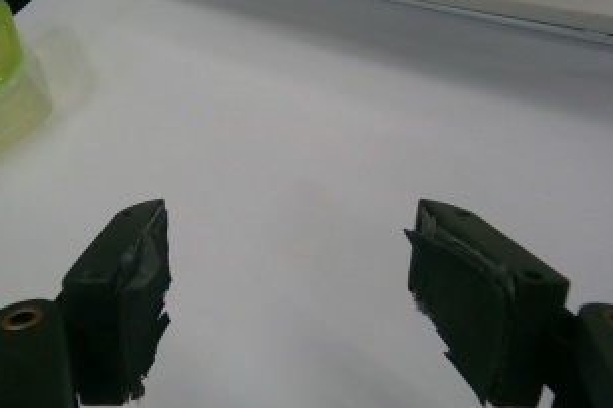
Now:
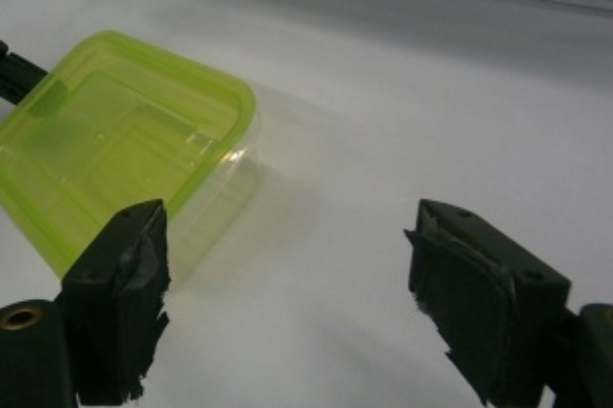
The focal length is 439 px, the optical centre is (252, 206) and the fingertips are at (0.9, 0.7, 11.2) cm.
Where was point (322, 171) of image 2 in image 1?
[321, 179]
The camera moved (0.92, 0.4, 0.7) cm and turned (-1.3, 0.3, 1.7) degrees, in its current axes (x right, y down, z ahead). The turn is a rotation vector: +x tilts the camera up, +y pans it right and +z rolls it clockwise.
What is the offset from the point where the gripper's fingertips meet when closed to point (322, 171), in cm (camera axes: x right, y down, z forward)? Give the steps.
Same point in image 1: (321, 179)
Lens distortion: small
Corrected for the turn = (321, 179) rotated by (1.3, -0.3, -1.7) degrees = (318, 167)
Parallax in x = 318 − 322 = -4 px, too small to triangulate
Depth ≈ 21.2 cm
Right of the camera = (x − centre x) × depth ÷ focal length = (322 − 252) × 21.2 ÷ 439 = 3.4 cm
Down from the camera = (y − centre y) × depth ÷ focal length = (171 − 206) × 21.2 ÷ 439 = -1.7 cm
Offset = (right, down, depth) − fingertips = (3.4, -1.7, 21.2) − (0.9, 0.7, 11.2) = (2.5, -2.4, 10.0) cm
Would the fingertips close on that exact spot? no
